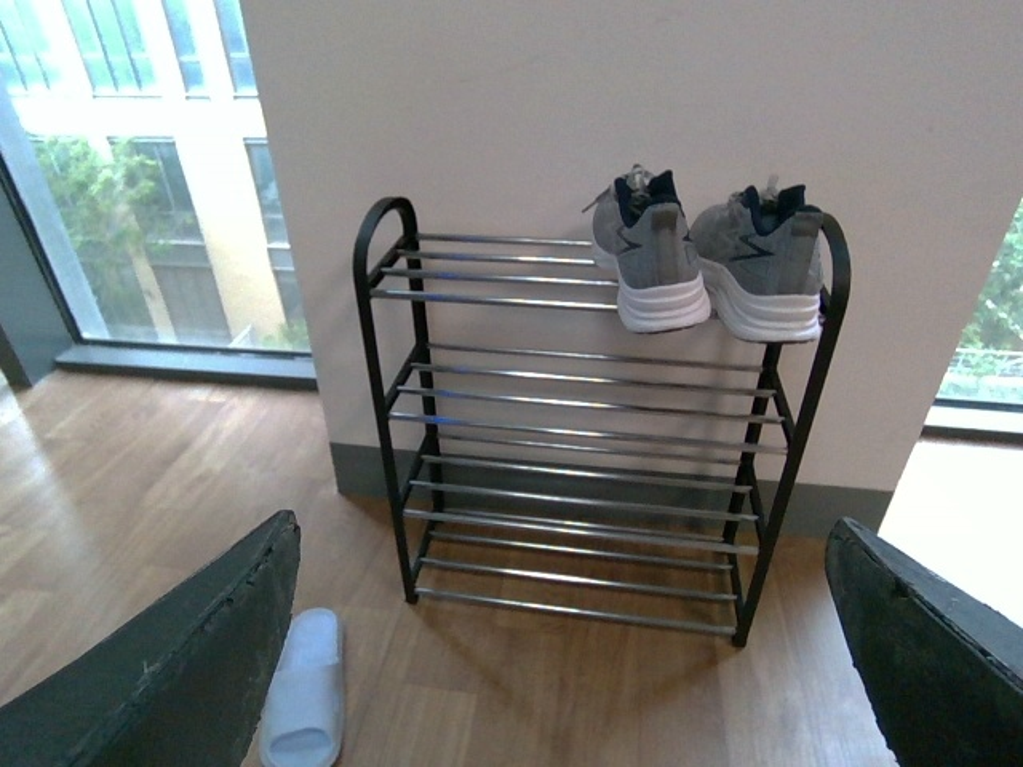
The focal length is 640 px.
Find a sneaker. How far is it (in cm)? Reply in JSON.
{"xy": [641, 230], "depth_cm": 54.0}
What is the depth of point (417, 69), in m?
0.668
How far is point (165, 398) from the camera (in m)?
1.477
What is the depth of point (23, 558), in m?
1.078
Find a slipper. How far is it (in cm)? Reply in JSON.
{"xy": [304, 711], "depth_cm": 75.5}
